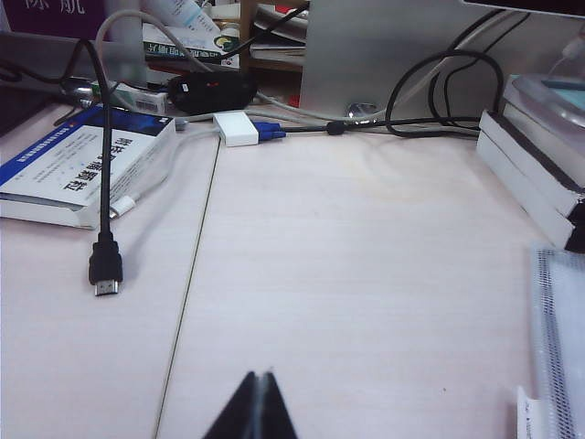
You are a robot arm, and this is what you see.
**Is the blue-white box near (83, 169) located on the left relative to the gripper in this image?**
Yes

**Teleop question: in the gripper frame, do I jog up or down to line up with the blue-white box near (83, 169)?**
Down

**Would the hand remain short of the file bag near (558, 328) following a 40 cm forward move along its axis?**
No

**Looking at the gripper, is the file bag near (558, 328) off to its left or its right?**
Right

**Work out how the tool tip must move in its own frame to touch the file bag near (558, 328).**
Right by 19.2 cm / down by 13.2 cm / forward by 16.0 cm

